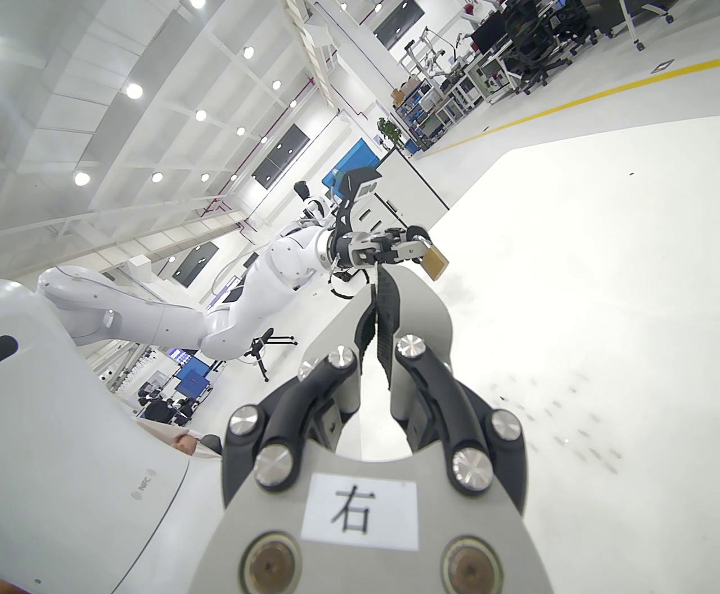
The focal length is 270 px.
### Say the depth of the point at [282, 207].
It's about 224.6 in away.

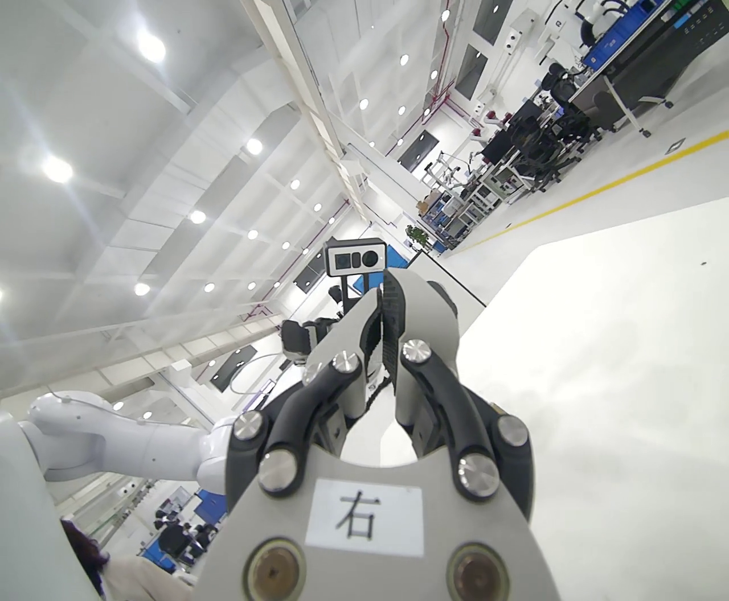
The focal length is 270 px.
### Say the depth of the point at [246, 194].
It's about 196.6 in away.

